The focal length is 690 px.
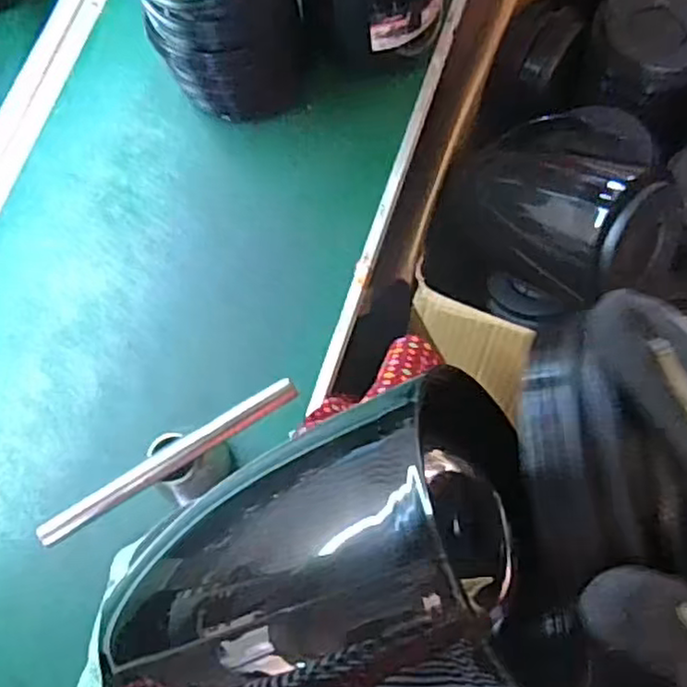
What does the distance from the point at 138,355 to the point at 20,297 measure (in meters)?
0.118

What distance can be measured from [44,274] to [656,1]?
2.111 ft

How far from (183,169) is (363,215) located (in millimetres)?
172

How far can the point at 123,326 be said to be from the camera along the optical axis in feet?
1.943

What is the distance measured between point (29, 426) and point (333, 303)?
0.270 meters

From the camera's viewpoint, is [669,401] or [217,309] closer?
[669,401]

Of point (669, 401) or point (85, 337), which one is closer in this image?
point (669, 401)

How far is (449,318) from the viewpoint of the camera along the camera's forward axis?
0.606 metres

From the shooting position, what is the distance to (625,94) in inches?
27.64

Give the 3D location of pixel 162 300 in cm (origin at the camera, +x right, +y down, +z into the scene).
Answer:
(-15.4, -3.6, 59.7)

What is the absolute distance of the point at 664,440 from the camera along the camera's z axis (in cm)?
21.0

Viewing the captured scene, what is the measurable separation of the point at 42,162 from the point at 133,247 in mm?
128

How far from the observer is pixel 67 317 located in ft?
1.957

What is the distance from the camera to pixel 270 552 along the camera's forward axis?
0.328 meters

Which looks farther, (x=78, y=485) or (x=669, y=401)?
(x=78, y=485)

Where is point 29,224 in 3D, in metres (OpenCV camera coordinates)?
(-0.279, -0.105, 0.625)

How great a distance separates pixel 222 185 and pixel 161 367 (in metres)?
0.175

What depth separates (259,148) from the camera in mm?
635

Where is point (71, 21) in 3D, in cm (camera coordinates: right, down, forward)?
(-26.3, -31.1, 68.6)

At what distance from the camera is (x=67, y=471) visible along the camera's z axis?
56.2 centimetres

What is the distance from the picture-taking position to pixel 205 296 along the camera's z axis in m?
0.593
